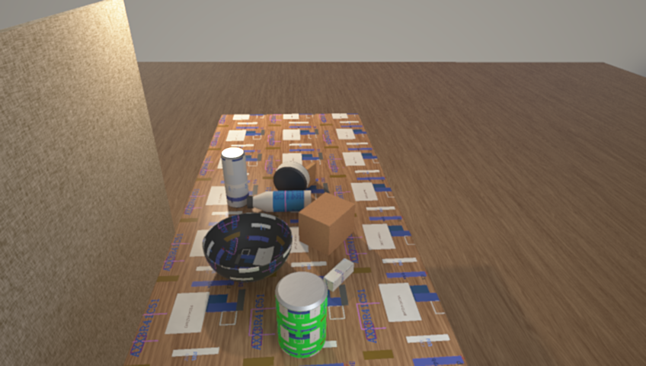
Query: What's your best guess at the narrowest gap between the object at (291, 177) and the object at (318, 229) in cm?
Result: 9
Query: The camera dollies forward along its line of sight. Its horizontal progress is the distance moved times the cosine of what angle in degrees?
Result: 31
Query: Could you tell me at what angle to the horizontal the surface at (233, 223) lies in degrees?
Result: 79
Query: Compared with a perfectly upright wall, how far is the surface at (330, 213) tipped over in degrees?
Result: 90
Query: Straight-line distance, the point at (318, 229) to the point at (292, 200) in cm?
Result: 14
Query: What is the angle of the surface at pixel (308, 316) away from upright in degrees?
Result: 0
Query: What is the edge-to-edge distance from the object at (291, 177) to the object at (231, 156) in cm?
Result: 6
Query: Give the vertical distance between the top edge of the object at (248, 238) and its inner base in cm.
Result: 6
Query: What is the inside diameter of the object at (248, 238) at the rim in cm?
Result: 16
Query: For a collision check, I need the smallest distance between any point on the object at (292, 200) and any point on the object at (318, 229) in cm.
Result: 3
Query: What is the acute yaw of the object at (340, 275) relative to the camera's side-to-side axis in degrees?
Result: 52
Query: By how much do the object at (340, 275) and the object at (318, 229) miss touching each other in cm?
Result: 4
